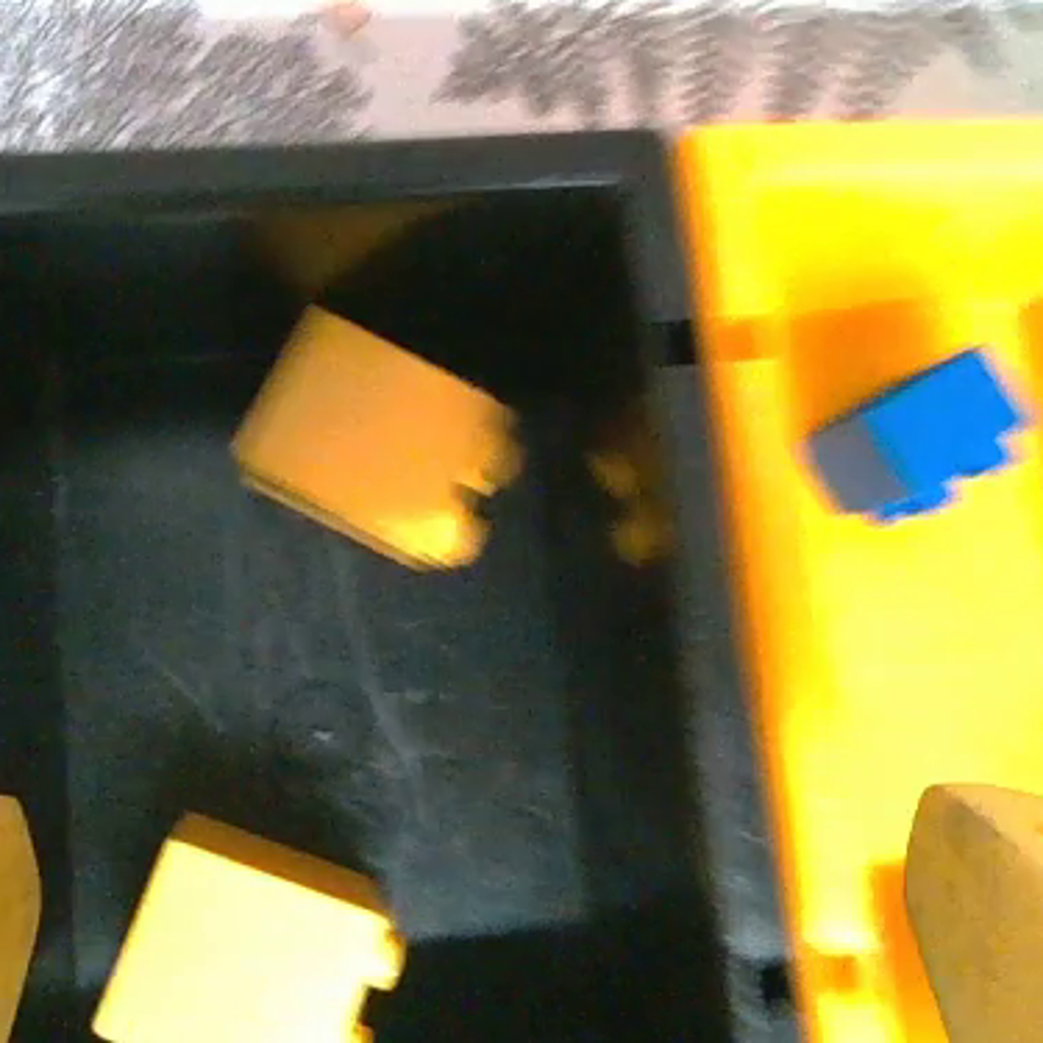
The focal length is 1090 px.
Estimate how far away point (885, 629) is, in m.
0.234
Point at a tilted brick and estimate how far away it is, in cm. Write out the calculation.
Location: (379, 438)
Opposite edges: (339, 530), (425, 358)
Apparent size = sqrt((425 - 339)**2 + (530 - 358)**2) = 192 px
Actual size ~ 3.5 cm
Depth = focal length * actual size / apparent size = 1090 * 3.5 / 192 = 19.9 cm
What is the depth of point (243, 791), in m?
0.211
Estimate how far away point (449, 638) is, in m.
0.222
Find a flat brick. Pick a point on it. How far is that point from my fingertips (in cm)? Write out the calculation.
Where the fingertips would meet: at (469, 840), depth ~ 9.4 cm
Flat brick: at (246, 1002), depth ~ 17.5 cm
Ahead = object depth - fingertip depth = 17.5 - 9.4 = 8.1 cm
Right of the fingertips ~ -3.5 cm
Down from the fingertips ~ 5.6 cm
Straight-line distance = sqrt(ahead**2 + right**2 + down**2) = sqrt(8.1**2 + (-3.5)**2 + 5.6**2) = 10.5 cm
